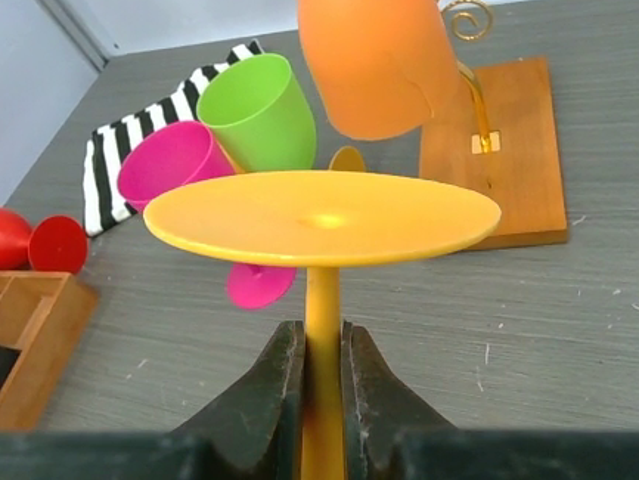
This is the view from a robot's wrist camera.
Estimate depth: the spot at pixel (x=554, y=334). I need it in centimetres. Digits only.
41.6

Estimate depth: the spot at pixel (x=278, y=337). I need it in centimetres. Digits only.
13.1

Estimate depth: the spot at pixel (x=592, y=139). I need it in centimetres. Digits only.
50.7

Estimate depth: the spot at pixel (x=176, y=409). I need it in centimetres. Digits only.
50.8

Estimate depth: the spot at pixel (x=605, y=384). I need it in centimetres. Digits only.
38.1

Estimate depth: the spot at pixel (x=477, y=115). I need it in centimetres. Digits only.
50.5

